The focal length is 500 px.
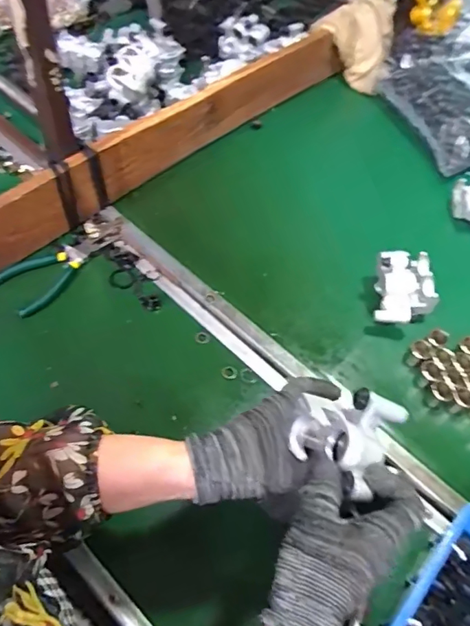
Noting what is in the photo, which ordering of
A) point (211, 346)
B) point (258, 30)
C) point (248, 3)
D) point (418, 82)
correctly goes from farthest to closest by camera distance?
point (248, 3) → point (258, 30) → point (418, 82) → point (211, 346)

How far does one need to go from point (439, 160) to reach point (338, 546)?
638 millimetres

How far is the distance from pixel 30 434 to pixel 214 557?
215 mm

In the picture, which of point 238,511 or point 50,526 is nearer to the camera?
point 50,526

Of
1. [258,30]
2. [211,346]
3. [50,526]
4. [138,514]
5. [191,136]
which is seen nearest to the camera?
[50,526]

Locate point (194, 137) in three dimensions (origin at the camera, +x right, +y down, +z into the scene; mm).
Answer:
(-61, -262, 744)

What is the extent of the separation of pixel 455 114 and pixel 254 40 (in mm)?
388

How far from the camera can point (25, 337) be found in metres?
0.581

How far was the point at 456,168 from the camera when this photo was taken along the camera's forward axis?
761 mm

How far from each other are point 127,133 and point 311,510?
0.517 metres

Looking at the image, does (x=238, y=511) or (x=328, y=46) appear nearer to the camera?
(x=238, y=511)

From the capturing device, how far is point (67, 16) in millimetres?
949

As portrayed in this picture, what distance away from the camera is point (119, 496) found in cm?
37.3

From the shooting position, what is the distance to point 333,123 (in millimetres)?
831

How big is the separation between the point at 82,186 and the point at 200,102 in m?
0.207

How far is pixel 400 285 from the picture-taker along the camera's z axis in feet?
1.944

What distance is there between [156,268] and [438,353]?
14.26 inches

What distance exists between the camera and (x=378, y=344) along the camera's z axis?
605 millimetres

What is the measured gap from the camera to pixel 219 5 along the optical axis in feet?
3.365

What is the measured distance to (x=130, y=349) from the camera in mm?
579

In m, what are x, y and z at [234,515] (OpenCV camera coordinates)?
(0.000, 0.202, 0.493)

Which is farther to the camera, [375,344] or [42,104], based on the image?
[42,104]

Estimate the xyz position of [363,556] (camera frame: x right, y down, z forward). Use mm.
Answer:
(83, 157, 318)
